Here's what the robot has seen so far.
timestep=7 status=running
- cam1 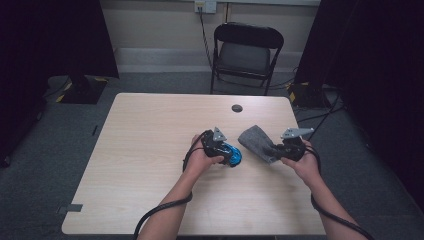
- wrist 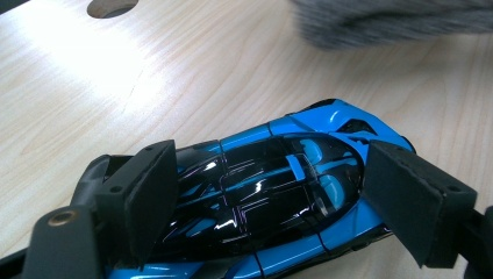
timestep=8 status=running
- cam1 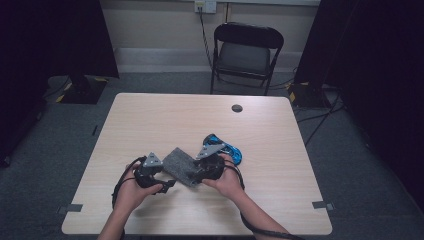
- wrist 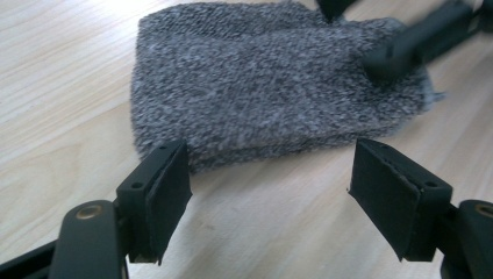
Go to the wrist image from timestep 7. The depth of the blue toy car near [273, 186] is 9.6 cm.
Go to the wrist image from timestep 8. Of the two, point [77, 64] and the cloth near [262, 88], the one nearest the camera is the cloth near [262, 88].
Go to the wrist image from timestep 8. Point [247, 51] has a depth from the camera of 12.3 cm.
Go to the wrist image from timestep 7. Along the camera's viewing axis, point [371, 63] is 17.4 cm out.
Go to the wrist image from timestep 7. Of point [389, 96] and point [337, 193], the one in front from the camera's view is point [337, 193].
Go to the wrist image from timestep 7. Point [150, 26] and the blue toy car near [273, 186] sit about 18.8 cm from each other.
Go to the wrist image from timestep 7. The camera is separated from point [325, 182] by 9.8 cm.
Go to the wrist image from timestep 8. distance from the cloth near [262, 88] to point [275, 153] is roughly 3.9 cm
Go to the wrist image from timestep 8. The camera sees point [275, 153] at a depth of 13.5 cm.
